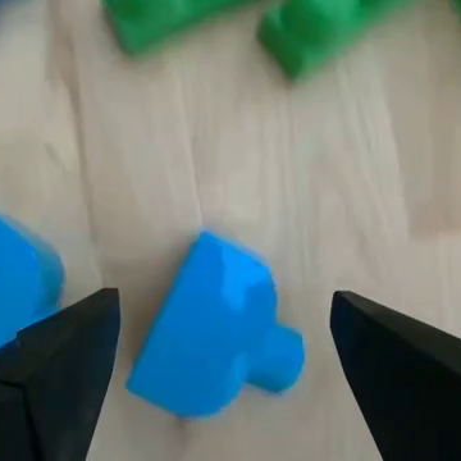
For my lab report, what is the width of the blue block seen at (219, 346) (cm)?
~5.8 cm.
how far away is the blue block seen at (219, 346) from the camera in this shot
In cm, please.
~14.6 cm.
